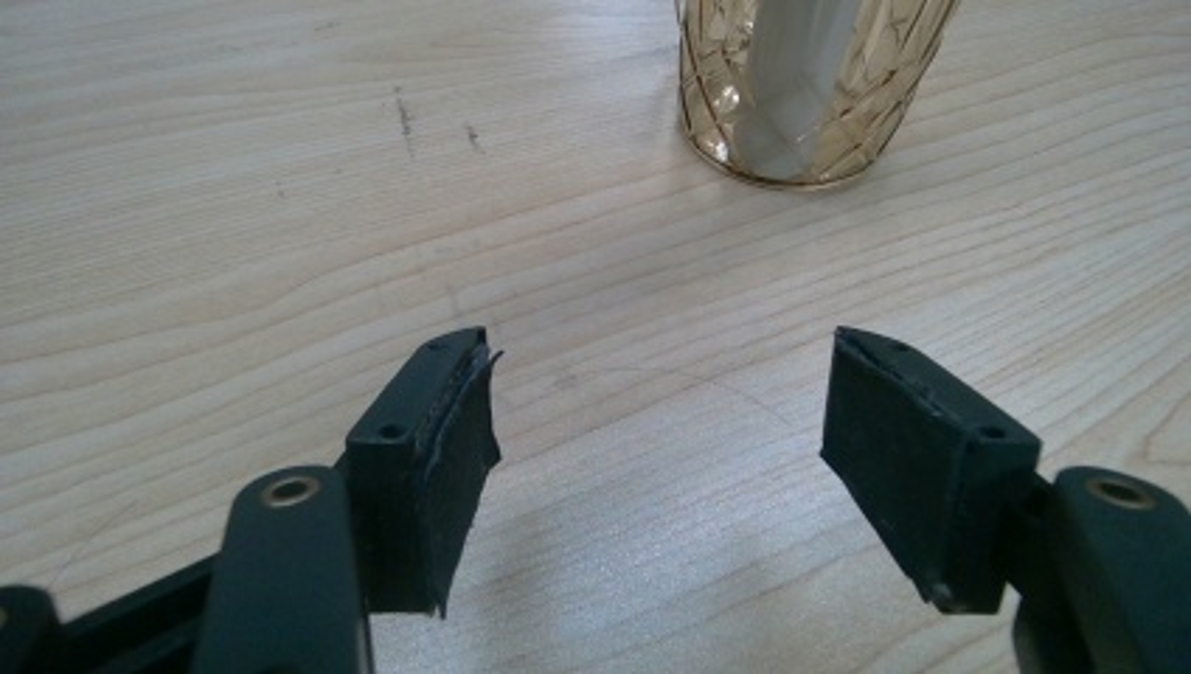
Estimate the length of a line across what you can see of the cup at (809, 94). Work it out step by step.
Real size ≈ 6.7 cm
Opposite edges: (681, 94), (914, 94)
Size in the image = 914 - 681 = 233 px
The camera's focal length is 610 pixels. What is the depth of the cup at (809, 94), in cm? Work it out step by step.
Depth = focal length × real size / size in the image = 610 × 6.7 / 233 = 17.5 cm
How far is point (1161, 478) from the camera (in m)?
0.136
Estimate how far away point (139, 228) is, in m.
0.185
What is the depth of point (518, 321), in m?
0.164
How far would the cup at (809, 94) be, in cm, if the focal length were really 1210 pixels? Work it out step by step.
Depth = focal length × real size / size in the image = 1210 × 6.7 / 233 = 34.8 cm
